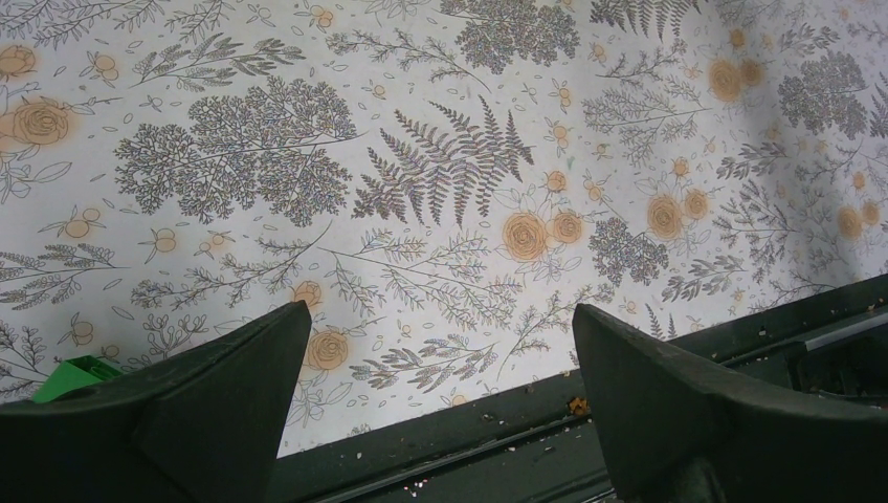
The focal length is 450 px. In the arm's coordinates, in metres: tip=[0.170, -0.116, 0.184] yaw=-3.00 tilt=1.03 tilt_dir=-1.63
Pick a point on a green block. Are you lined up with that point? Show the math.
Green block: pixel (84, 371)
Going straight down, the gripper lands at: (362, 313)
Offset right in the picture: about -0.151 m
Offset up in the picture: about -0.031 m
Picture right, in the arm's axes = (cos(yaw), sin(yaw)) = (cos(-3.00), sin(-3.00)) = (-0.990, -0.141)
Picture up, in the arm's axes = (-sin(yaw), cos(yaw)) = (0.141, -0.990)
Move = offset right * picture right + offset up * picture up = -0.151 * (-0.990, -0.141) + (-0.031) * (0.141, -0.990) = (0.145, 0.052) m
Goal = tip + move = (0.170, -0.116) + (0.145, 0.052) = (0.315, -0.064) m
Length of the move = sqrt(0.145^2 + 0.052^2) = 0.154 m
Lined up (within 0.02 m)? 0.154 >= 0.02, so no
